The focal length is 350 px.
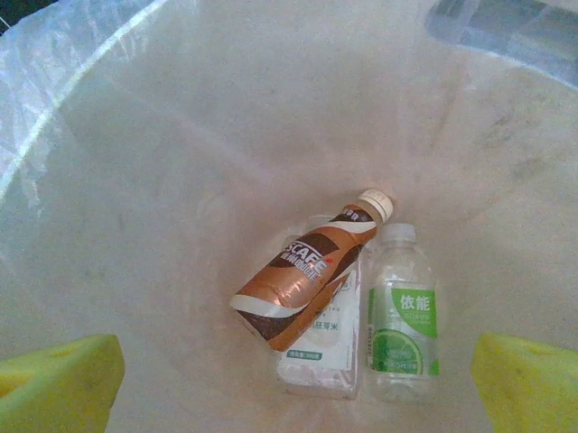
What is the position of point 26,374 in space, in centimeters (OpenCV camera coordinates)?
(-5.3, 3.1, 7.0)

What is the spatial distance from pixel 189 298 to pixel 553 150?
0.229 meters

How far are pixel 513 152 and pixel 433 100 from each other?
0.186ft

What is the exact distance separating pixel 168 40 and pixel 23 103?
5.5cm

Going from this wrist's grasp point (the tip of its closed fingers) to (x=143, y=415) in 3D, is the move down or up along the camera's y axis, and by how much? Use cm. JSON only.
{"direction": "down", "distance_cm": 4.8}

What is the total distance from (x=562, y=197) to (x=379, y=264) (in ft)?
0.560

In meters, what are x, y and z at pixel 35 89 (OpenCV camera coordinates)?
(-0.073, -0.037, 0.100)

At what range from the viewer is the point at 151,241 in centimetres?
18.0

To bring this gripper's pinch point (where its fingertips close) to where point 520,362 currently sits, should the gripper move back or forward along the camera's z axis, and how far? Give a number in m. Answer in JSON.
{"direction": "back", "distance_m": 0.018}

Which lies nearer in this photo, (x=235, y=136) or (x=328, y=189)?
(x=235, y=136)

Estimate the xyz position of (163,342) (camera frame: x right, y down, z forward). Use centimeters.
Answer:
(-6.7, 6.5, 18.7)

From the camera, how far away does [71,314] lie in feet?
0.391

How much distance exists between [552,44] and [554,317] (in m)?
0.153

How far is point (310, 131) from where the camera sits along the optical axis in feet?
0.777

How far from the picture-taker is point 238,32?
0.485ft

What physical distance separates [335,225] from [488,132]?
0.126 metres

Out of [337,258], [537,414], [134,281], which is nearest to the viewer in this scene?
[537,414]

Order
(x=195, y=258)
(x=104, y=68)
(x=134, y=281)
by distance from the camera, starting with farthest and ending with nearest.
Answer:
(x=195, y=258) → (x=134, y=281) → (x=104, y=68)

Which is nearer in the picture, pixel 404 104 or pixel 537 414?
pixel 537 414

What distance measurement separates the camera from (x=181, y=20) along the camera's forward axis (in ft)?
0.419

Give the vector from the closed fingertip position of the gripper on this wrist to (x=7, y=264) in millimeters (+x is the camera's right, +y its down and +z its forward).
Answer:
(-80, -22, 4)

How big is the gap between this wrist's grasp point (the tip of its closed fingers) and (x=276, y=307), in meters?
0.157

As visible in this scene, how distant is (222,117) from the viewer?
18.6 cm

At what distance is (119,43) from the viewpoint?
0.382 ft

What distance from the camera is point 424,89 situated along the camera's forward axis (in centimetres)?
20.6

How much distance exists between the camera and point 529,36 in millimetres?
155

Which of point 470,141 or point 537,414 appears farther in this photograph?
point 470,141
